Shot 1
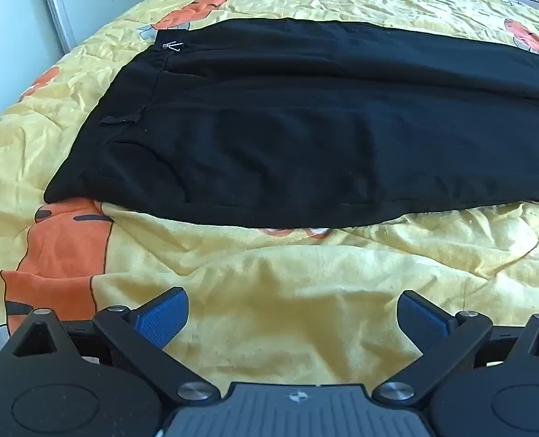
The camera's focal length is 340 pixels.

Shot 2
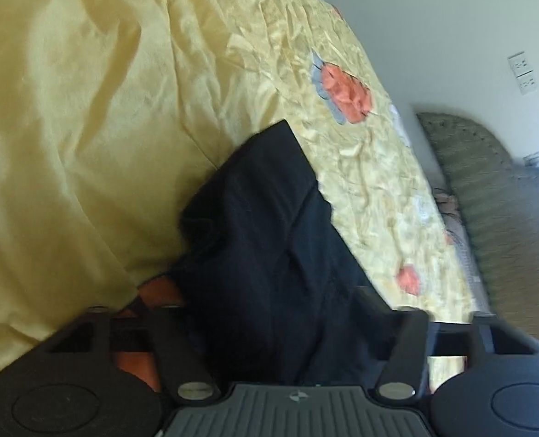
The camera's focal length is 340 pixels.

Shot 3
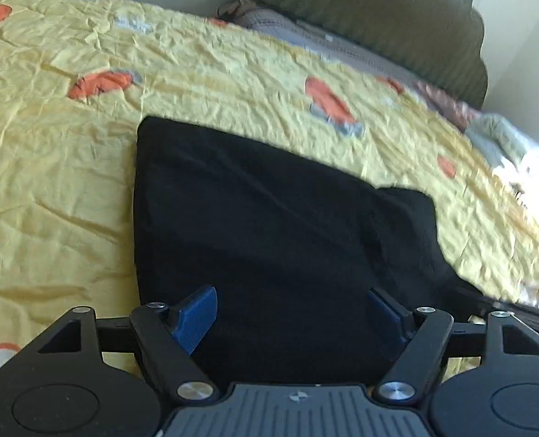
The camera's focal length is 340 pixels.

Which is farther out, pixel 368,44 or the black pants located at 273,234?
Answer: pixel 368,44
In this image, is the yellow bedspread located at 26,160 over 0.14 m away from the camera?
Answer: yes
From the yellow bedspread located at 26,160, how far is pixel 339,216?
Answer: approximately 0.254 m
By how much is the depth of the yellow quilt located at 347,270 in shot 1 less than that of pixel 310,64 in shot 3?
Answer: 0.526 m
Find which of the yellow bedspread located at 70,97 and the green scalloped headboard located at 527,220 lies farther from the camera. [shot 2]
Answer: the green scalloped headboard
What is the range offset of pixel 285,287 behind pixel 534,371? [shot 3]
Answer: approximately 0.160 m
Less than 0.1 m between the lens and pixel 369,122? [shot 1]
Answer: no
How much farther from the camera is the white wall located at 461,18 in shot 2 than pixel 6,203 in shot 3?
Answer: 0.899 m
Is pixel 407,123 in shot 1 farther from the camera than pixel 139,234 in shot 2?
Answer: yes
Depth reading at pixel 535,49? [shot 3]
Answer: approximately 1.559 m
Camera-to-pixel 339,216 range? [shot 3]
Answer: approximately 0.281 m
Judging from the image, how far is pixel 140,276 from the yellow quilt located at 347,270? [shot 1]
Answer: approximately 0.106 m
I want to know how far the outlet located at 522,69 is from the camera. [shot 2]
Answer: approximately 1.050 m
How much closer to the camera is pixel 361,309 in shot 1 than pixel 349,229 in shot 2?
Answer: 0.154 m
